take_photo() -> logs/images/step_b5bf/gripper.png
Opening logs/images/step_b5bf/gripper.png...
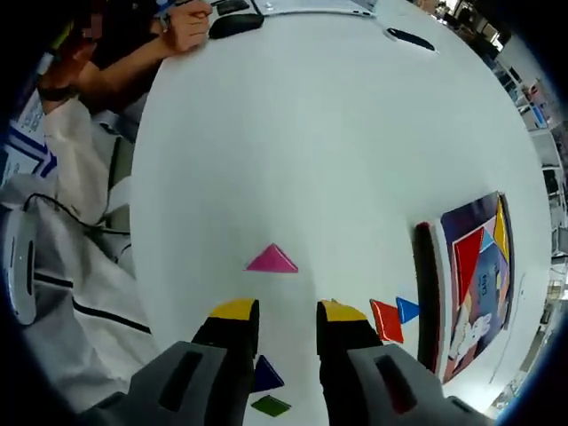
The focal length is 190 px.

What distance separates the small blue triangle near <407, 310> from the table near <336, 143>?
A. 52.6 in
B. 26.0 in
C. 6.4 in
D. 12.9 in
C
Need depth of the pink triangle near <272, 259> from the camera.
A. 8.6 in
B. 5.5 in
B
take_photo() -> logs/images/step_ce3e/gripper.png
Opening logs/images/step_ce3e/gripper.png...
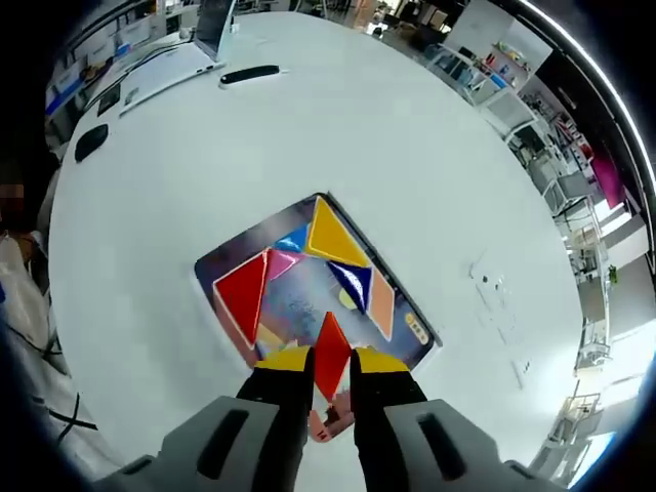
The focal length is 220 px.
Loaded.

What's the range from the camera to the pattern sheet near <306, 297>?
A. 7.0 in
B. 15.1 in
A
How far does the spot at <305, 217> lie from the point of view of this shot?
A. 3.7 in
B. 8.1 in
B
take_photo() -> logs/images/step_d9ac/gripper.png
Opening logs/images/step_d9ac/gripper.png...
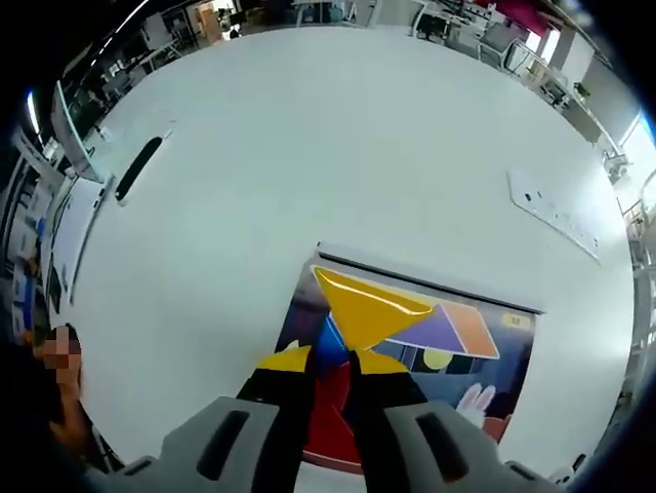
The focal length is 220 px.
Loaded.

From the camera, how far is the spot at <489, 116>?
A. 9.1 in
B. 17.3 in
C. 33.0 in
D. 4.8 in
A
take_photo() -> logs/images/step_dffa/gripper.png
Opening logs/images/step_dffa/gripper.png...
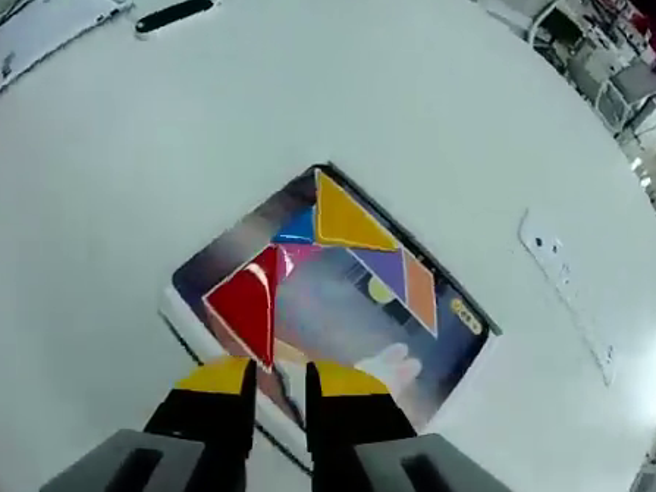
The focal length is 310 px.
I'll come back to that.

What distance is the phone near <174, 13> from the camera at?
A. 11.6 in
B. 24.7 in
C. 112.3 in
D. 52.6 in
A
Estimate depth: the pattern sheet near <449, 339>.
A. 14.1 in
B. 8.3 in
B
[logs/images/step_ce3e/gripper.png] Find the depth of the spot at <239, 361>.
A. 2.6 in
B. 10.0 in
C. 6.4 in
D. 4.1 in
C
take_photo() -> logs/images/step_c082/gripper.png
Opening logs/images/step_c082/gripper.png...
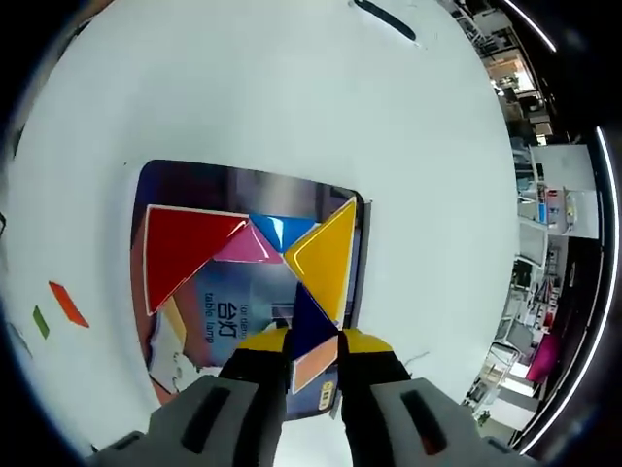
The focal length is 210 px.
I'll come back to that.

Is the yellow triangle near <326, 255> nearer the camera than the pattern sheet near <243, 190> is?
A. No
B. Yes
A
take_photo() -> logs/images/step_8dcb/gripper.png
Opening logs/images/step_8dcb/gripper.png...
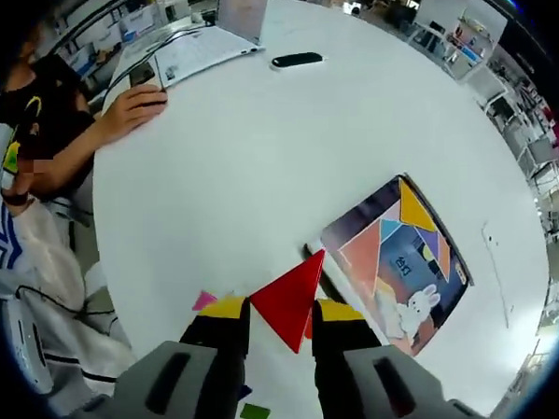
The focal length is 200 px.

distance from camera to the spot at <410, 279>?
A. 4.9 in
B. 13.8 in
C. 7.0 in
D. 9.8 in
C
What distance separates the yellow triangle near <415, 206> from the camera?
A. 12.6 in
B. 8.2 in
B
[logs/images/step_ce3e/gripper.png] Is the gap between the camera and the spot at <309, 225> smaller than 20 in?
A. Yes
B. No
A
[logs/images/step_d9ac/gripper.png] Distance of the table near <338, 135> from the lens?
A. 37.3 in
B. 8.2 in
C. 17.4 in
B
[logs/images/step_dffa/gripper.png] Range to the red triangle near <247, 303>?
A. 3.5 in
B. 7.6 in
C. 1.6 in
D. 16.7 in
B
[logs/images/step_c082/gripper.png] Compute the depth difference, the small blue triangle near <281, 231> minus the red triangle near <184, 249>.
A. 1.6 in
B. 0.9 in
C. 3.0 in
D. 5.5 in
B
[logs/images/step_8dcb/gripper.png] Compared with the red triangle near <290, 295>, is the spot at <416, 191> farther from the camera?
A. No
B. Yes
B
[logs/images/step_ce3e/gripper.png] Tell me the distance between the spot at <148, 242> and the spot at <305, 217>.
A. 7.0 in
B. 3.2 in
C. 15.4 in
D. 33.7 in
A
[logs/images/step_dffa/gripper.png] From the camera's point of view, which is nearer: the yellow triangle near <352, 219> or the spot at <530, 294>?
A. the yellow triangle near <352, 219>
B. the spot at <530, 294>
A
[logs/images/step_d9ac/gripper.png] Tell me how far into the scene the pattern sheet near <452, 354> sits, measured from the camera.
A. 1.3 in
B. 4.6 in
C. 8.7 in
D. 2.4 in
B
